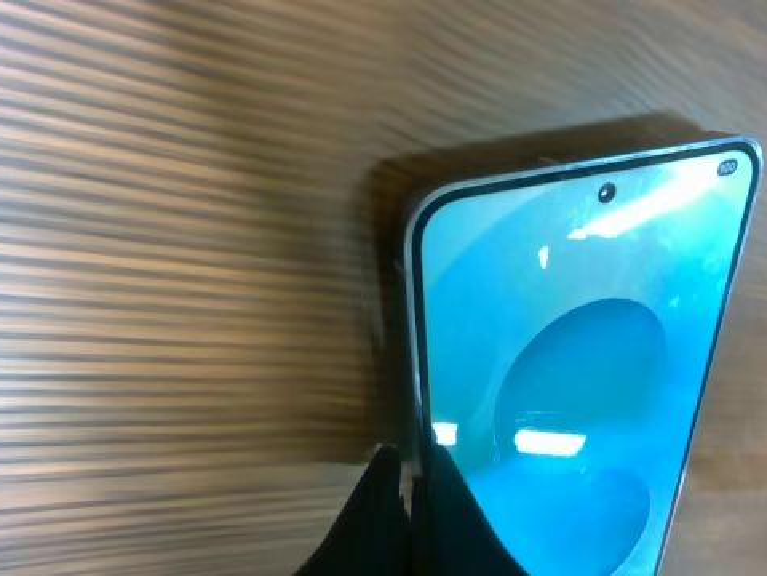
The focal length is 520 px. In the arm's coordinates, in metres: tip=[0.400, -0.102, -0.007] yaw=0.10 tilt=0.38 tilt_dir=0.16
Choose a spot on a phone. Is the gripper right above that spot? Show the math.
Phone: at (569, 258)
Spot straight below the gripper: (396, 448)
Gap right in the picture ≈ 0.028 m
Gap up in the picture ≈ 0.039 m
Picture right, in the arm's axes = (cos(yaw), sin(yaw)) = (cos(0.10), sin(0.10)) = (0.995, 0.100)
Picture up, in the arm's axes = (-sin(yaw), cos(yaw)) = (-0.100, 0.995)
Move = gap right × picture right + gap up × picture up = 0.028 × (0.995, 0.100) + 0.039 × (-0.100, 0.995) = (0.024, 0.042) m
Goal = tip + move = (0.400, -0.102) + (0.024, 0.042) = (0.424, -0.060) m
Distance to move = √(0.024² + 0.042²) = 0.048 m
Lined up (within 0.02 m)? 0.048 ≥ 0.02, so no
